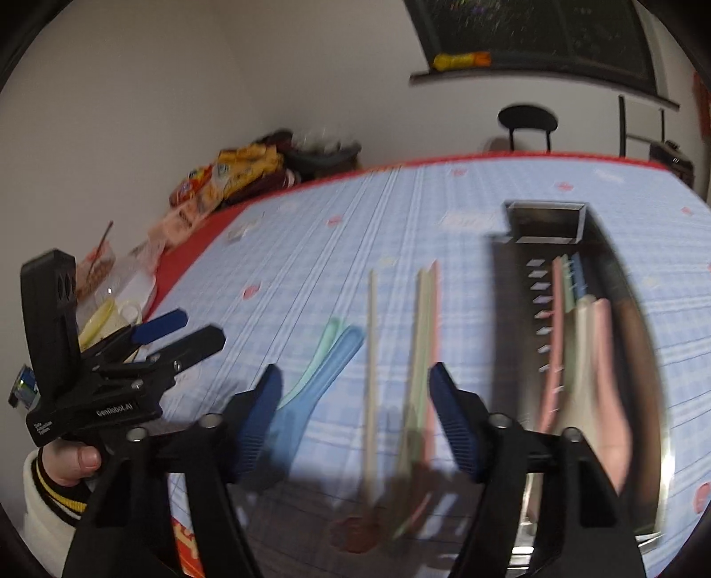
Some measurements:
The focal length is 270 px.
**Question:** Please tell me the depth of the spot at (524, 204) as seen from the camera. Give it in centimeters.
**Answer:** 21.9cm from the camera.

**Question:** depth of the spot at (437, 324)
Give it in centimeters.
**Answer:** That's 20.2cm.

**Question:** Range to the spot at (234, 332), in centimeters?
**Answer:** That's 28.1cm.

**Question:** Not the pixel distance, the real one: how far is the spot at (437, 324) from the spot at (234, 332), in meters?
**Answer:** ~0.213m

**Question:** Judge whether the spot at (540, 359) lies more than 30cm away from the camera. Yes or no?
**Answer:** no

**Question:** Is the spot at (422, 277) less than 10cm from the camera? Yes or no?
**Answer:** no

